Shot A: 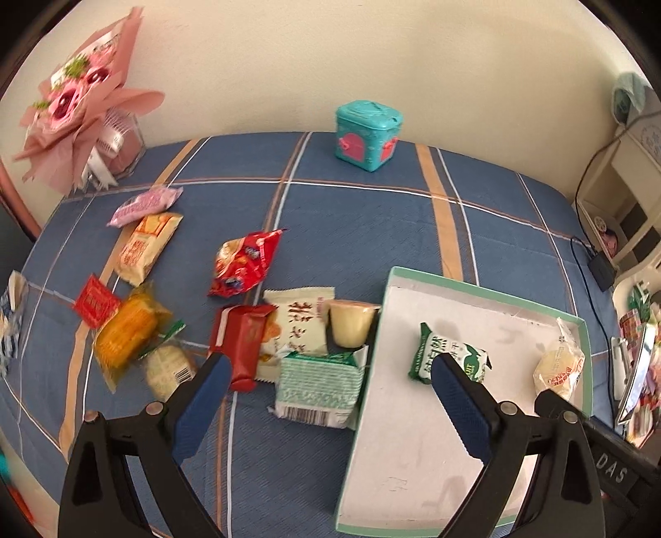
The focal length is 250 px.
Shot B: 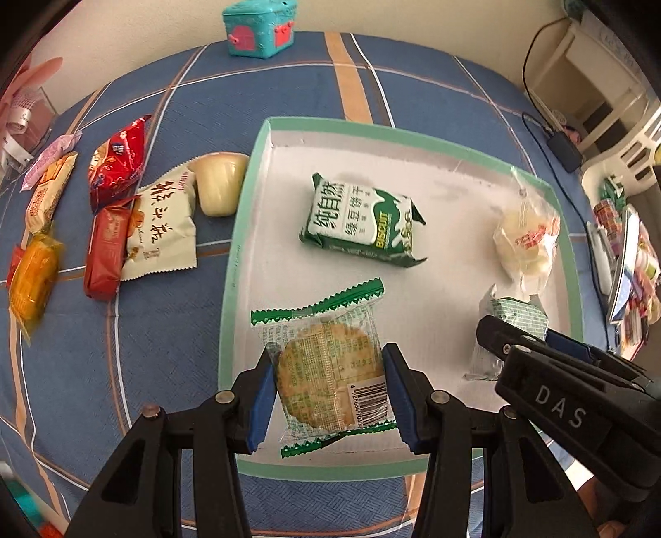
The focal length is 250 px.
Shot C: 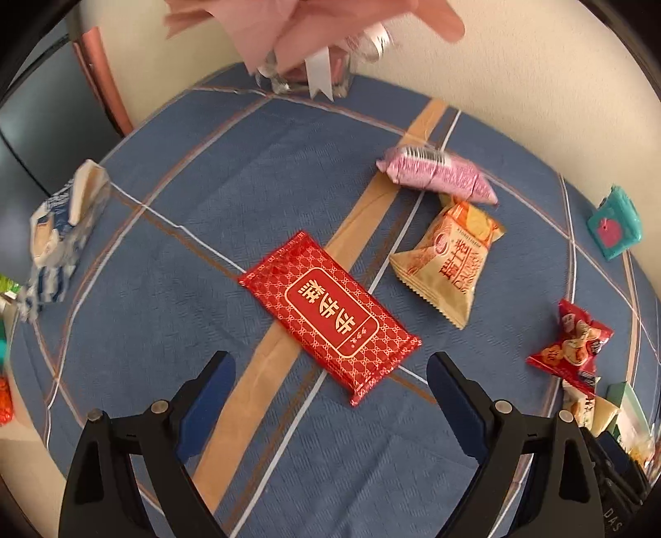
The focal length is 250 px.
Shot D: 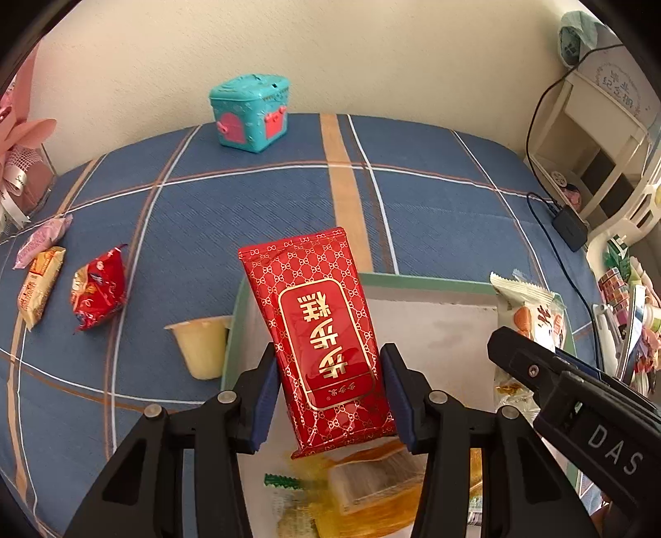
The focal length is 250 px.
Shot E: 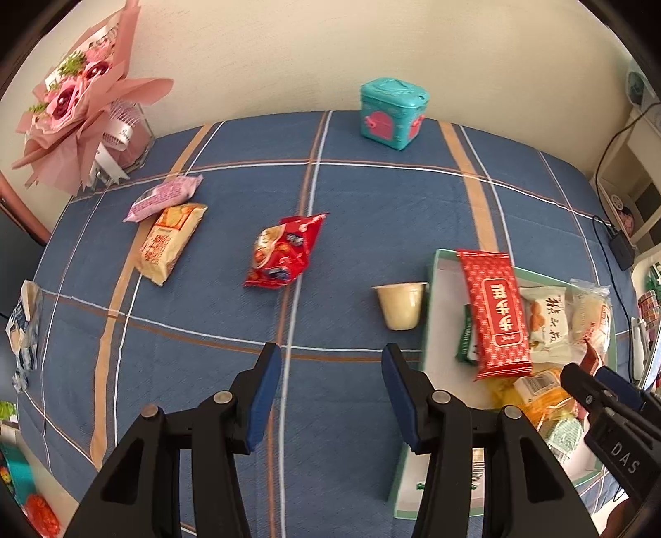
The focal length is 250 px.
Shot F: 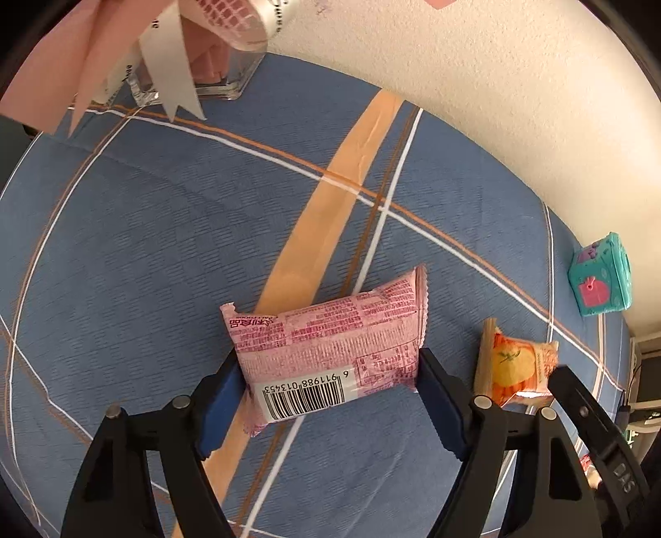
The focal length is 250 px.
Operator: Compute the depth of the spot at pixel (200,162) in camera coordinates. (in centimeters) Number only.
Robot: 13.5
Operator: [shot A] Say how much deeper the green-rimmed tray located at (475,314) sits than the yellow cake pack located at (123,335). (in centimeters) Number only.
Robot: 6.1
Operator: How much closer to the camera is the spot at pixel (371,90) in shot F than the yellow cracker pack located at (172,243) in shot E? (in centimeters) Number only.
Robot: 3.7
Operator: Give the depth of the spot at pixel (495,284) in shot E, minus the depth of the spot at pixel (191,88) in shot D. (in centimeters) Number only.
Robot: -8.8
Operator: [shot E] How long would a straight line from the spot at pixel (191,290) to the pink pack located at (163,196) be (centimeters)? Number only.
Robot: 12.2
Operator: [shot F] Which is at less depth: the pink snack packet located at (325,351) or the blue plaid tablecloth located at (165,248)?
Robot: pink snack packet
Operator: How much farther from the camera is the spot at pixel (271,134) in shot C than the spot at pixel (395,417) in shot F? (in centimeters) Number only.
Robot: 10.9
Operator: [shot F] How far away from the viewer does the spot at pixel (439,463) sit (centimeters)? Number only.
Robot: 12.4
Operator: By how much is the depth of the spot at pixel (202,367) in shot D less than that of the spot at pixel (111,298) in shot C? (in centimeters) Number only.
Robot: 2.9
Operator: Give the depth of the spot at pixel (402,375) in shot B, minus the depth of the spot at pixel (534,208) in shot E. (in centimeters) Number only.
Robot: -17.7
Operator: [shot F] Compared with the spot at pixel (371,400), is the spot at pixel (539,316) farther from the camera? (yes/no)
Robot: yes
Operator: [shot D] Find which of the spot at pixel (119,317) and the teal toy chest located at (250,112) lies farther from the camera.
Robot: teal toy chest located at (250,112)
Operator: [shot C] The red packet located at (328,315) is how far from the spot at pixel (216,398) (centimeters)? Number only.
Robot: 8.8
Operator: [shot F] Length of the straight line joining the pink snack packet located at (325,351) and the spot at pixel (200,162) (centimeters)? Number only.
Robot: 13.9
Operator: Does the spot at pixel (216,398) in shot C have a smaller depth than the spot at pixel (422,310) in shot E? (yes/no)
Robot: yes
